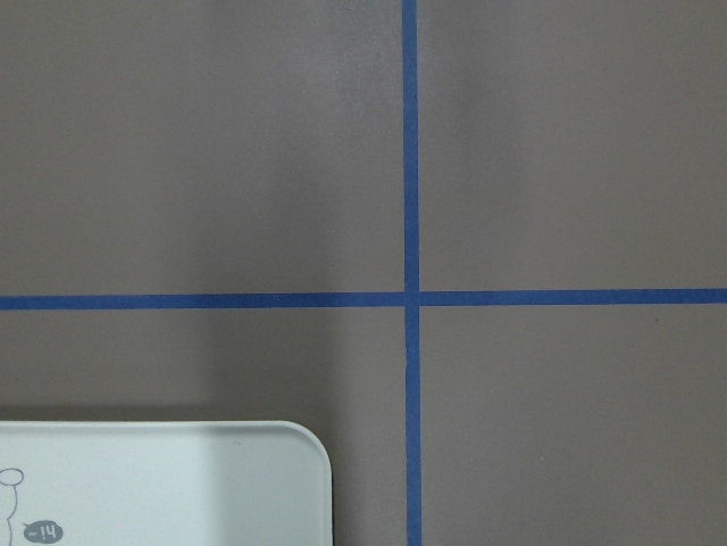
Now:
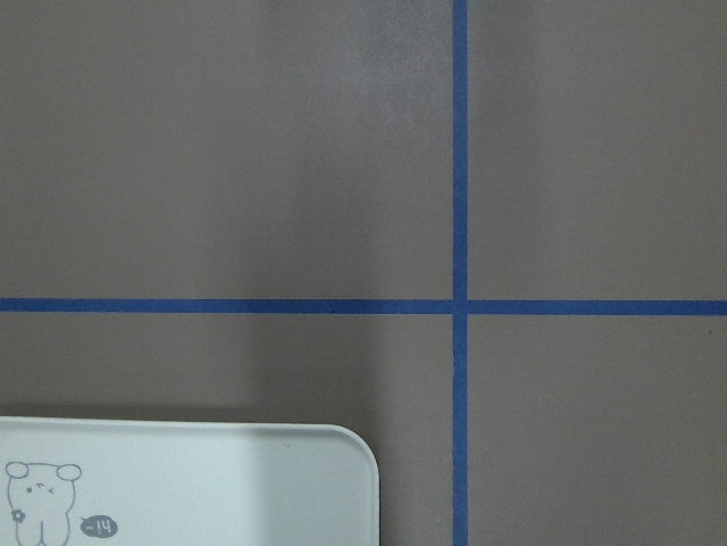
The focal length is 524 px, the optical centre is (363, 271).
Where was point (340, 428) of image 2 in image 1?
[291, 424]
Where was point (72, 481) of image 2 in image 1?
[13, 486]
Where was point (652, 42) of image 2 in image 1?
[599, 33]
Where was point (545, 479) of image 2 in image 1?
[498, 469]
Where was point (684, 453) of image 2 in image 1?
[632, 439]
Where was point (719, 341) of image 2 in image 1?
[665, 329]
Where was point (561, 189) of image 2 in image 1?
[511, 179]
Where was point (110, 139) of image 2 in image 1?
[50, 129]
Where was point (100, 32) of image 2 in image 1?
[37, 18]
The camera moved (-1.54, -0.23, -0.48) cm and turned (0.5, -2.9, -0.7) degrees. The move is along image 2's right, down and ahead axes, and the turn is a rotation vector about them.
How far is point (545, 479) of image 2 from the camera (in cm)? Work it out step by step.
Same point in image 1: (498, 469)
Lens distortion: small
Without the rotation = (498, 469) rotated by (-0.5, 2.9, 0.7) degrees = (525, 479)
Parallax in x = 525 - 545 = -20 px
Pixels from centre = 525 - 363 = 162 px
Depth = (focal length * move right - pixels from centre * move ahead) / parallax = (524 * (-1.54) - 162 * (-0.48)) / (-20) = (-806.96 - (-77.76)) / (-20) = -729.2 / (-20) = 36.5 cm
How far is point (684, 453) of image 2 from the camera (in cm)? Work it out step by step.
Same point in image 1: (632, 439)
Lens distortion: small
Without the rotation = (632, 439) rotated by (-0.5, 2.9, 0.7) degrees = (665, 452)
Parallax in x = 665 - 684 = -19 px
Pixels from centre = 665 - 363 = 302 px
Depth = (focal length * move right - pixels from centre * move ahead) / parallax = (524 * (-1.54) - 302 * (-0.48)) / (-19) = (-806.96 - (-144.96)) / (-19) = -662 / (-19) = 34.8 cm
